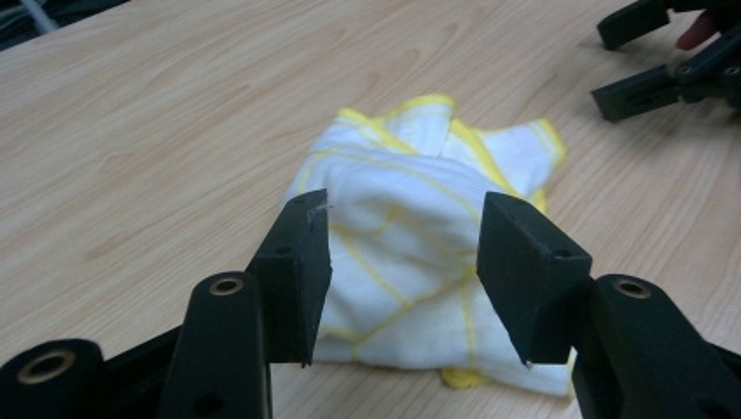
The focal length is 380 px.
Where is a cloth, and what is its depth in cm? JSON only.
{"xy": [408, 168], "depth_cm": 14.6}
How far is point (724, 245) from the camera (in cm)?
19.3
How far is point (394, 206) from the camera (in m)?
0.140
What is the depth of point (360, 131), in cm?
18.6
